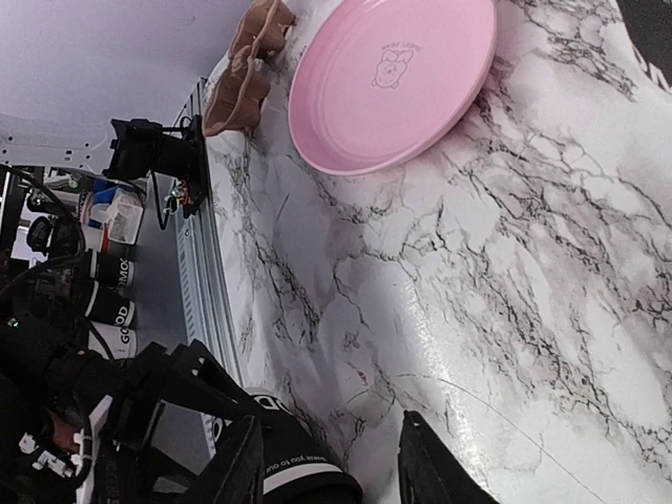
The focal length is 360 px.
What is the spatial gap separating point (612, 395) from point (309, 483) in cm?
16.7

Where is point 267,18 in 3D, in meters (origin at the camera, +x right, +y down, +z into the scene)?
(-0.072, -0.276, 0.368)

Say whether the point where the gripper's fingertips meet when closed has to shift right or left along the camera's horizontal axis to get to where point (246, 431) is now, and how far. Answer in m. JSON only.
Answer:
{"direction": "left", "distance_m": 0.022}

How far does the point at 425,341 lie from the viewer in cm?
20.8

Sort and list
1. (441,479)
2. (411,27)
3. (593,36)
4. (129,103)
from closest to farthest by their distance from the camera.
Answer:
(441,479)
(593,36)
(411,27)
(129,103)

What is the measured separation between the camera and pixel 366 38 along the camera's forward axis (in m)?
0.285

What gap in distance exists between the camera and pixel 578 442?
13.0cm

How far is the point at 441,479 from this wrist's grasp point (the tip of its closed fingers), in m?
0.040

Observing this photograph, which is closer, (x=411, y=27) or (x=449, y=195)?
(x=449, y=195)

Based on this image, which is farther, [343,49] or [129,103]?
[129,103]

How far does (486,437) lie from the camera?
0.546ft

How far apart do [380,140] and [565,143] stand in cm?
13.3

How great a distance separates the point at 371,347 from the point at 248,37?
17.10 inches

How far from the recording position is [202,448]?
15.41 inches

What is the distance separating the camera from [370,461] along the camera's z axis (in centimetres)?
21.7

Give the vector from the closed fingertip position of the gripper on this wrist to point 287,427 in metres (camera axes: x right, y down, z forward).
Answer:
(-0.028, 0.068, 0.129)

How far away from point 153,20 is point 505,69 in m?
0.610

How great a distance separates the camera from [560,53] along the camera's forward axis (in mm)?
165

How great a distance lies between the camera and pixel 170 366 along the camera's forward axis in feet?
0.631

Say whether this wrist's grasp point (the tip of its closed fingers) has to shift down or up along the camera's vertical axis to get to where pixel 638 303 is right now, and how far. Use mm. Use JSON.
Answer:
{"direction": "up", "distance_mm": 26}

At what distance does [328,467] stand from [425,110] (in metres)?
0.241

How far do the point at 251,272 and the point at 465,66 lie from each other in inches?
10.65

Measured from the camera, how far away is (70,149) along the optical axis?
37.5 centimetres

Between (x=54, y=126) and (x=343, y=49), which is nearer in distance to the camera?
(x=343, y=49)

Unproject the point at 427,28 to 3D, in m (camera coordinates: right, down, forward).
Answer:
(0.078, -0.170, 0.237)

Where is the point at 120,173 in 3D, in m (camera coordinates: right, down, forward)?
(-0.291, -0.106, 0.444)

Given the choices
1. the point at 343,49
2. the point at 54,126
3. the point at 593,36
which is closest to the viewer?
the point at 593,36
